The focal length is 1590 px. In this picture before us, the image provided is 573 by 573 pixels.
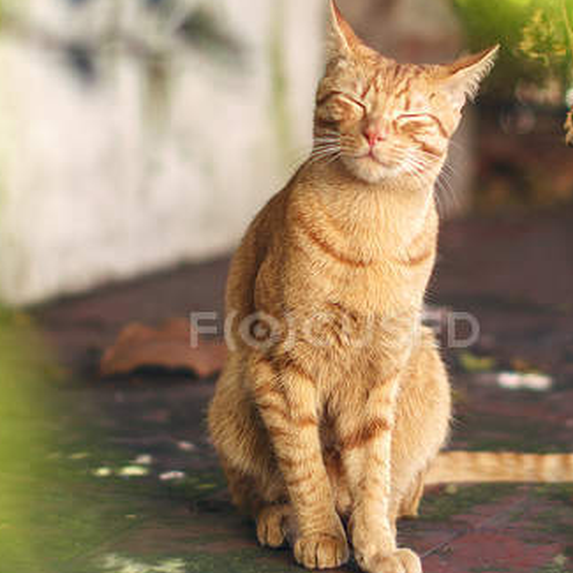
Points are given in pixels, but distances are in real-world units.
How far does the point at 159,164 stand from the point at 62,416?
9.74 feet

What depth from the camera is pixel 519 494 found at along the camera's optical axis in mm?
4296

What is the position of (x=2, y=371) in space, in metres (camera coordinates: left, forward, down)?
(1.01, 5.74, 0.30)

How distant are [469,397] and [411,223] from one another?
73.9 inches

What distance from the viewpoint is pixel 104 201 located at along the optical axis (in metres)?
7.50

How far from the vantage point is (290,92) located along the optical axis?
29.4 ft

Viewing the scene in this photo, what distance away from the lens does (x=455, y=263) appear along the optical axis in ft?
27.1

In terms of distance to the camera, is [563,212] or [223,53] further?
[563,212]

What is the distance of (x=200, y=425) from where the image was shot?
16.6 ft

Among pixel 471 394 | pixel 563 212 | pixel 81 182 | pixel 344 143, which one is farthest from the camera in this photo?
pixel 563 212

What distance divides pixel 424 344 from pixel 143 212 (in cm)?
396

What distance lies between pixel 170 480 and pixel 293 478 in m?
0.83

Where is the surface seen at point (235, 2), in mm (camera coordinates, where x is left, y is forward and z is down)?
(271, 8384, -1499)

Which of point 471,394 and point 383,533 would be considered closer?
point 383,533

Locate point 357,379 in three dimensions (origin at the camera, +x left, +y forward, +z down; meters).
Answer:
(-0.17, 3.75, 0.22)

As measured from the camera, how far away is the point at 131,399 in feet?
17.7

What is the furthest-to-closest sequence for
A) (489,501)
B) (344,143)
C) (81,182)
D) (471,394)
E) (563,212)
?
(563,212) > (81,182) > (471,394) > (489,501) > (344,143)

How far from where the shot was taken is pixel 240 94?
27.9 feet

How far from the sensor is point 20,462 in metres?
4.58

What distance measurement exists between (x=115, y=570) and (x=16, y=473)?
3.00 feet

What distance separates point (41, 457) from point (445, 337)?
2.23 metres

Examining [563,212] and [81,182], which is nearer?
[81,182]

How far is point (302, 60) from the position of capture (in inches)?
357
